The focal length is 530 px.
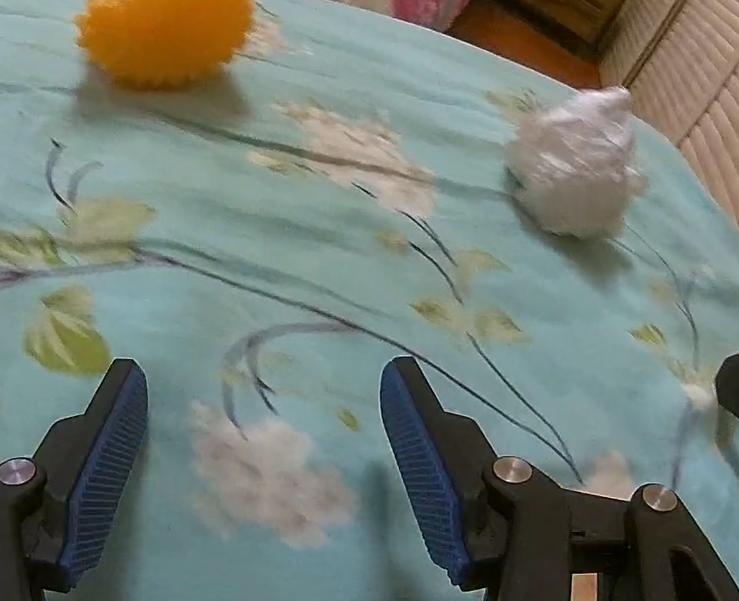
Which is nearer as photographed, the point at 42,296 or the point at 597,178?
the point at 42,296

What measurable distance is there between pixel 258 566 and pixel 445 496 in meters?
0.055

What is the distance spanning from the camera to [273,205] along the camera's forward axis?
17.6cm

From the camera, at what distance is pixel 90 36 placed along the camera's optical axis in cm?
16.3

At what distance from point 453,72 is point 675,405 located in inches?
8.33

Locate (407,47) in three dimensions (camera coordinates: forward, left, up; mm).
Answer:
(286, -26, 143)

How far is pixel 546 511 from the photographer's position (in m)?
0.075

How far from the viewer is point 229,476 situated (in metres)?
0.121

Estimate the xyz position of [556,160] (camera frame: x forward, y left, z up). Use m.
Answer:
(0.235, -0.089, 0.062)

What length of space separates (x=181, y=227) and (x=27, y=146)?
2.46 inches

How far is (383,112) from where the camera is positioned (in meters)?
0.234

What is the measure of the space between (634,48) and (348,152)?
1931mm

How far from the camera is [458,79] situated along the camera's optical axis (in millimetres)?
283

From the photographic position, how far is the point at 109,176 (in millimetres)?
154

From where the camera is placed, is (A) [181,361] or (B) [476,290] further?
(B) [476,290]

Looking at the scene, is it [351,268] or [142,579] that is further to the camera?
[351,268]

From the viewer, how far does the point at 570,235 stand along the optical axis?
24.0 cm

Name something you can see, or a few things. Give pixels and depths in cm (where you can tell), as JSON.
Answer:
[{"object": "crumpled white plastic wad", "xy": [578, 164], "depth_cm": 23.1}, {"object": "orange foam fruit net", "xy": [164, 16]}, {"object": "blue floral sheet", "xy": [171, 249], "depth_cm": 14.9}]
